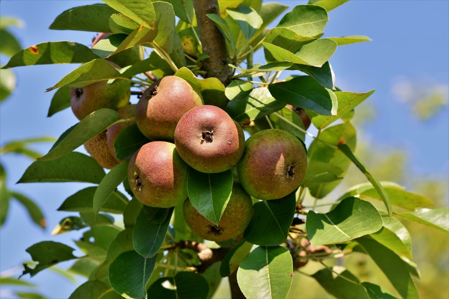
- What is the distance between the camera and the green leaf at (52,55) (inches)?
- about 23.8 inches
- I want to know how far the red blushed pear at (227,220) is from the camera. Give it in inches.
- about 22.4 inches
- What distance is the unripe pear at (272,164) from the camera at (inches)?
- about 21.6 inches
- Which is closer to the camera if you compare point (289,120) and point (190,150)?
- point (190,150)
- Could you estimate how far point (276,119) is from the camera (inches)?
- about 25.9 inches
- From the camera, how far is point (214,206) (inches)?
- about 20.9 inches
